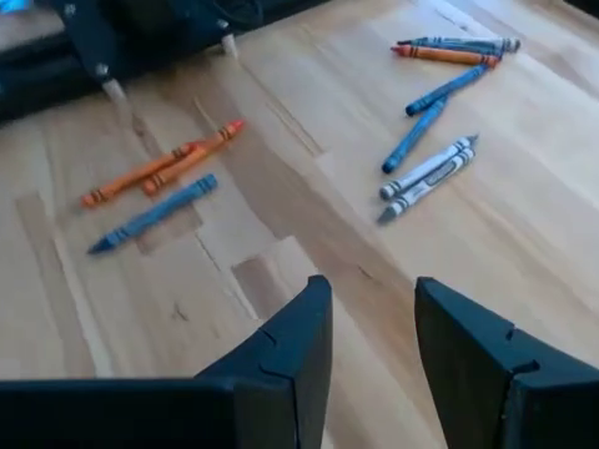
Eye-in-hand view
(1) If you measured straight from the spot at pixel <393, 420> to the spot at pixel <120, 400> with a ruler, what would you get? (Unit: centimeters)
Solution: ~19.2cm
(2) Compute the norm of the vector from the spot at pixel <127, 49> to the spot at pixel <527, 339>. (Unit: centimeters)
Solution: ~37.7cm
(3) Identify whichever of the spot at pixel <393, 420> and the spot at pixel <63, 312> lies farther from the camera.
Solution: the spot at pixel <63, 312>
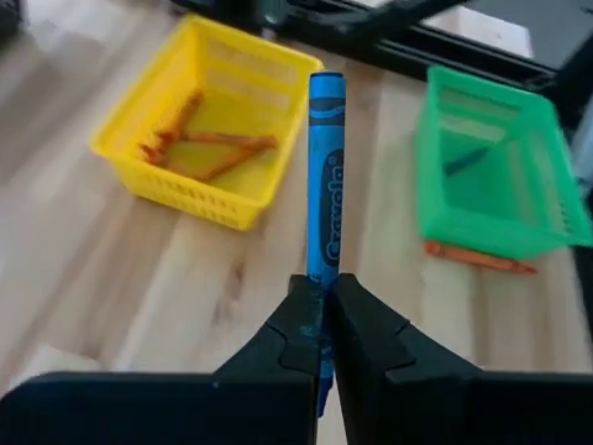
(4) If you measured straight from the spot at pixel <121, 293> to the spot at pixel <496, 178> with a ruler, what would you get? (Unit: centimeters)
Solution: ~32.8cm
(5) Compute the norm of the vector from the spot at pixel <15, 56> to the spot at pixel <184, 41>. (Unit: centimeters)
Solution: ~15.1cm
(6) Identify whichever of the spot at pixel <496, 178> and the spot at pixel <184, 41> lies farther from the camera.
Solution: the spot at pixel <496, 178>
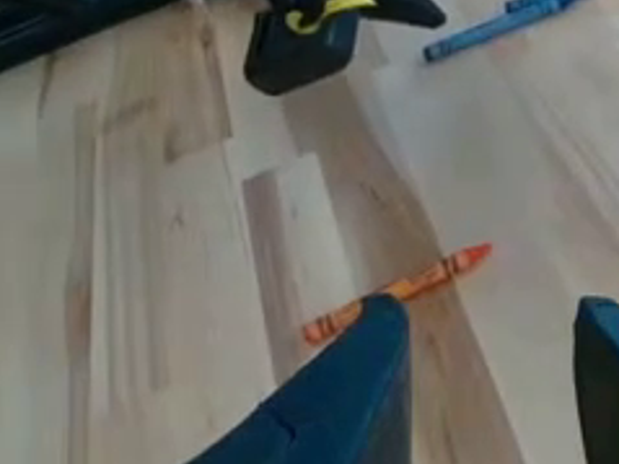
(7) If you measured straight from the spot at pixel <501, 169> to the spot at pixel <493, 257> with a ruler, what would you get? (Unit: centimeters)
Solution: ~5.4cm
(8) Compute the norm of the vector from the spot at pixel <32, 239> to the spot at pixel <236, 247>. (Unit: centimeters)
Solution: ~13.6cm
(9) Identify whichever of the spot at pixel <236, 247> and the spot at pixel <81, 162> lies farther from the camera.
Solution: the spot at pixel <81, 162>
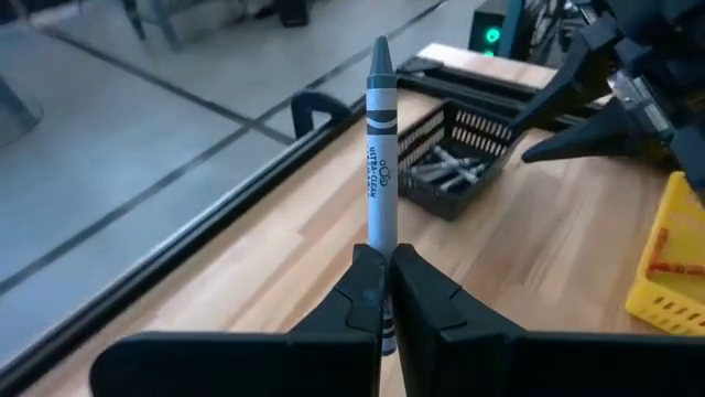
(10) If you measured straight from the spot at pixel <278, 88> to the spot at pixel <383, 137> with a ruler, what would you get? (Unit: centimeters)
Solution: ~256.6cm
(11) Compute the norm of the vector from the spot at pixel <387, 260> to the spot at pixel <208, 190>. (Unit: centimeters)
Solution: ~184.2cm
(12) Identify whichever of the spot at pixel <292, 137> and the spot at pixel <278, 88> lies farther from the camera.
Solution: the spot at pixel <278, 88>
